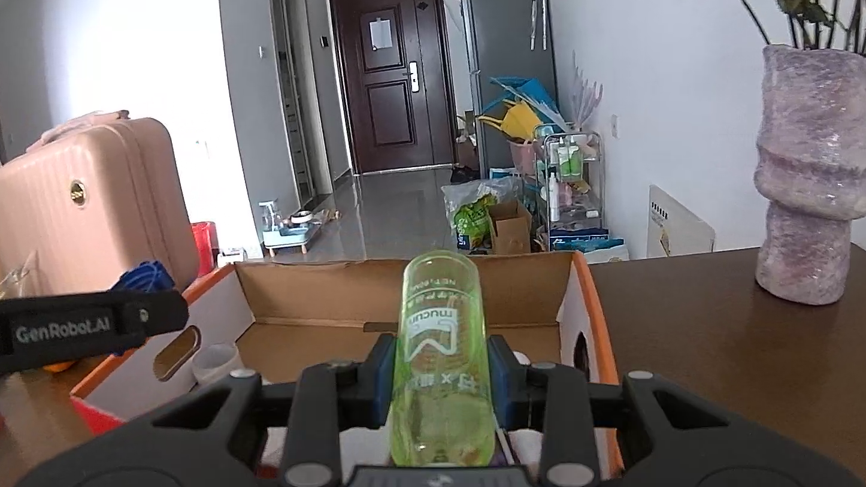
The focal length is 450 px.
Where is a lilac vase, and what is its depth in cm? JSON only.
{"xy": [817, 132], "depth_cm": 26.7}
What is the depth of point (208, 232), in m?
2.621
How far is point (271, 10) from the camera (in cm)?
290.5
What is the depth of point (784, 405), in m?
0.225
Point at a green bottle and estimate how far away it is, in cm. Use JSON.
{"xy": [441, 414], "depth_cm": 10.6}
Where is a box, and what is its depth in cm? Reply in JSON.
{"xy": [511, 221], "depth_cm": 209.0}
